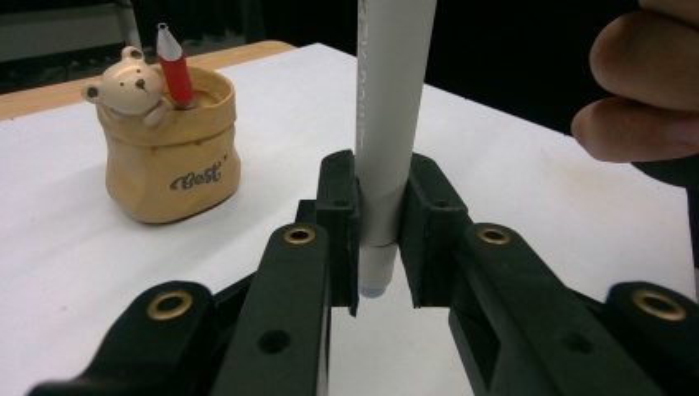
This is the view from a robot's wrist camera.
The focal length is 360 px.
Depth-wise, which is further back, the bear pot near (168,160) or the white pen near (388,139)? The bear pot
The bear pot near (168,160) to the white pen near (388,139), how far in cm? 16.3 centimetres
Give me the range from the camera to the spot at (503,200). Give it in cm. 30.1 centimetres
What's the distance to the spot at (53,246) from the camera position in cm? 20.9 centimetres
Estimate depth: the spot at (582,160). Give it in cm. 37.2 centimetres
Looking at this photo, what's the depth of the spot at (172,261) in cm? 21.2 centimetres
Now determine: the spot at (68,23) or the spot at (154,109), which is farther from the camera? The spot at (68,23)
Find the distance between the spot at (68,23) and the spot at (445,344). Give it in cm. 181.0 centimetres
